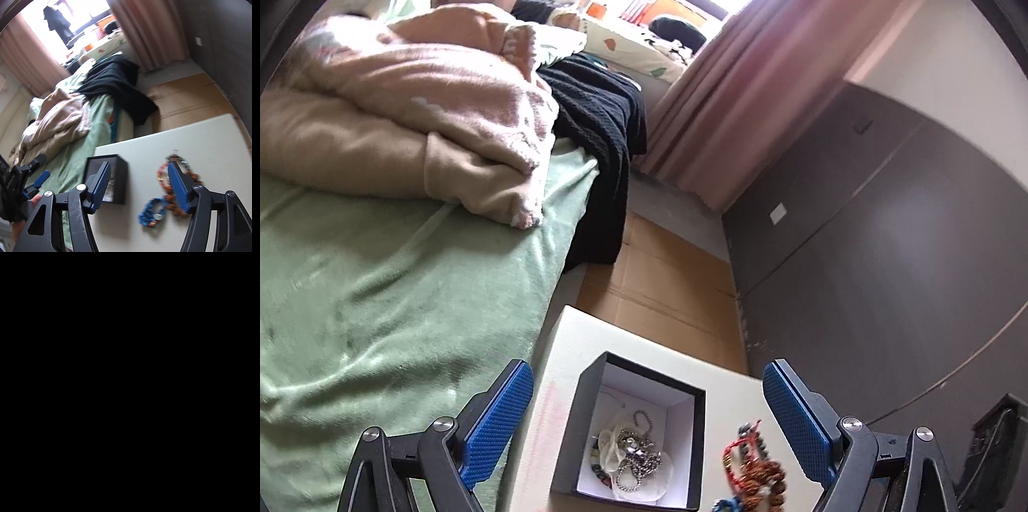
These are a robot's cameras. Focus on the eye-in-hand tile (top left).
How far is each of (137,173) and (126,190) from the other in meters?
0.05

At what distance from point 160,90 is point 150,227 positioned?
117.4 cm

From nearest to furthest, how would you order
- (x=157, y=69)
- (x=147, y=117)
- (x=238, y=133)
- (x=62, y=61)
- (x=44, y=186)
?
1. (x=238, y=133)
2. (x=44, y=186)
3. (x=147, y=117)
4. (x=157, y=69)
5. (x=62, y=61)

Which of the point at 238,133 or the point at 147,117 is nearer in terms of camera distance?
the point at 238,133

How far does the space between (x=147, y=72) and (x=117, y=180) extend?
1577mm

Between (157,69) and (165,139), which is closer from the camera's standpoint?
(165,139)

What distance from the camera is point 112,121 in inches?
26.06

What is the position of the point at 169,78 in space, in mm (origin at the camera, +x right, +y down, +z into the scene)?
(476, -536, 1204)

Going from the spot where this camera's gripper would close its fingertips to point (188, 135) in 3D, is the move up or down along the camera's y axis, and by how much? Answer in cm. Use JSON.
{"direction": "up", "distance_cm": 2.2}

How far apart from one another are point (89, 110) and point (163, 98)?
0.73m

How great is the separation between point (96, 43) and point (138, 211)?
2.26 meters

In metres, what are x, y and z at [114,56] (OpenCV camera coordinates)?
(-0.134, -0.687, 1.045)

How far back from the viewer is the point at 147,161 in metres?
0.29

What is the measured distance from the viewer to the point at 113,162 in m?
0.27

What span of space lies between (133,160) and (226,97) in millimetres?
945

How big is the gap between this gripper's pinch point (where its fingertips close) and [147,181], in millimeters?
158

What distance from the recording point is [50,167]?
50.2 centimetres

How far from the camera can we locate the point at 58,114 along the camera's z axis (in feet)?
1.73

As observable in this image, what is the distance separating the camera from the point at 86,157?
0.41 meters

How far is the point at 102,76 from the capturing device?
0.78 metres

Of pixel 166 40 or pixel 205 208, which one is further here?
pixel 166 40

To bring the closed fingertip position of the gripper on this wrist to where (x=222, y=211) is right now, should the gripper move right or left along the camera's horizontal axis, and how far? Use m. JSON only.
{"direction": "right", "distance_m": 0.049}

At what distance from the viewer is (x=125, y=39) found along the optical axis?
1112 millimetres

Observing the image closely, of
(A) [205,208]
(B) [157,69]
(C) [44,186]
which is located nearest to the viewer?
(A) [205,208]

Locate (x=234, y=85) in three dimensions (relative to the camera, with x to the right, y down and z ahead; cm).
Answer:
(72.1, -29.9, 52.1)

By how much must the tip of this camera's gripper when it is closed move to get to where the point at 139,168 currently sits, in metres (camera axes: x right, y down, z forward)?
(0.017, 0.063, 0.160)

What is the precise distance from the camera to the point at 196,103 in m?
0.84
